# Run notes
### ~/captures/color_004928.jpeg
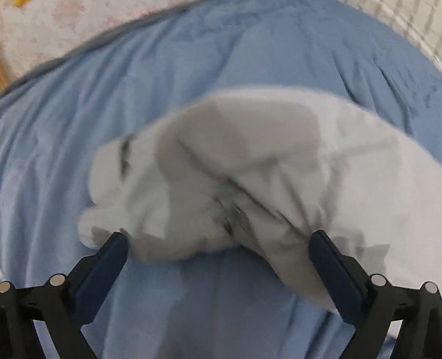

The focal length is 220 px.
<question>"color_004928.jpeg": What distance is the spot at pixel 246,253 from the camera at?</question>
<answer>6.9 in from the camera.</answer>
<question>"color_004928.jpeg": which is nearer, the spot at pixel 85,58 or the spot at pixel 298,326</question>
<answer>The spot at pixel 298,326 is closer.</answer>
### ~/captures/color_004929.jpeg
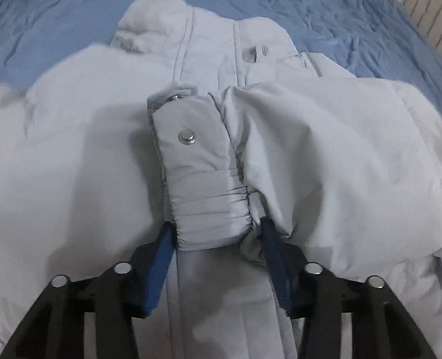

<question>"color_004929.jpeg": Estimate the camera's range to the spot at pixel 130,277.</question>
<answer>About 2.7 in.</answer>
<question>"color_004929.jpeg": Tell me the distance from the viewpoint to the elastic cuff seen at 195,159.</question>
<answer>4.3 in or so.</answer>
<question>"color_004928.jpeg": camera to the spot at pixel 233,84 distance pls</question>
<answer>Looks like 10.4 in.</answer>
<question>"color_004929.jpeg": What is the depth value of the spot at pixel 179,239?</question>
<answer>4.2 in or so.</answer>
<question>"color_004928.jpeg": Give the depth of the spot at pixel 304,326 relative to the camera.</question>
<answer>5.6 in or so.</answer>
